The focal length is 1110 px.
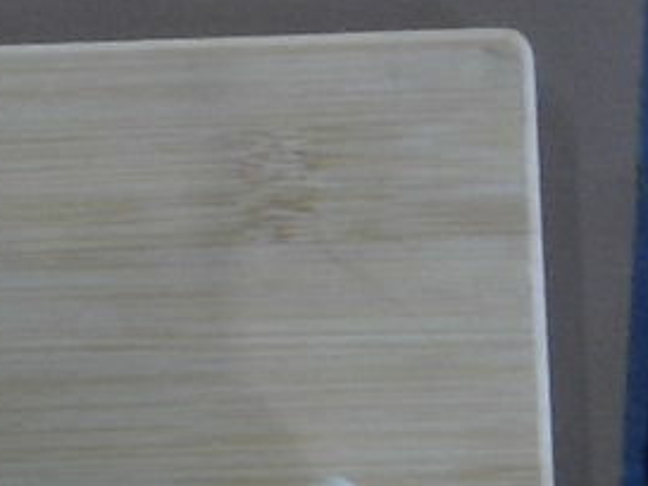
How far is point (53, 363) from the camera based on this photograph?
176mm

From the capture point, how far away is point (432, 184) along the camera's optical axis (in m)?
0.183

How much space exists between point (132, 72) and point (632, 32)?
0.090 metres

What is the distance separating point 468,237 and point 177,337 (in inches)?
1.95

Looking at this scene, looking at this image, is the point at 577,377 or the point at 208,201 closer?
the point at 208,201

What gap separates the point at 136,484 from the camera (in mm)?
177

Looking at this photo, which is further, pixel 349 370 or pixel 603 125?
pixel 603 125

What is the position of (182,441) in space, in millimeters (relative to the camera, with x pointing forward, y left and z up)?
(177, 23, -32)

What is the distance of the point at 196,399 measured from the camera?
0.178 metres

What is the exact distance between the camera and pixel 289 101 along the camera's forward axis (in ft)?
0.592

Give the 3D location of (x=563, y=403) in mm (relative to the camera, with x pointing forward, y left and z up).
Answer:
(199, -41, -28)

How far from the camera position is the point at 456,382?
0.182m

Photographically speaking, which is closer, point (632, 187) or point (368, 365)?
point (368, 365)

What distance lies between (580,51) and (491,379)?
0.062 m

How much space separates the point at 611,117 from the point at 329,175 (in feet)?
0.179

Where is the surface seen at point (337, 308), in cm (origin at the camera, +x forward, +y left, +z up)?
(18.0, -0.2, -1.1)

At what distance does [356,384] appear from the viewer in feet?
0.592

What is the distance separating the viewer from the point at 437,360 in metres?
0.182

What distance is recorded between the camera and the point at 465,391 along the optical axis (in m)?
0.183

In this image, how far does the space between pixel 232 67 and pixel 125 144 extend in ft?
0.071

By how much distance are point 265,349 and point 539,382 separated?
0.044 metres
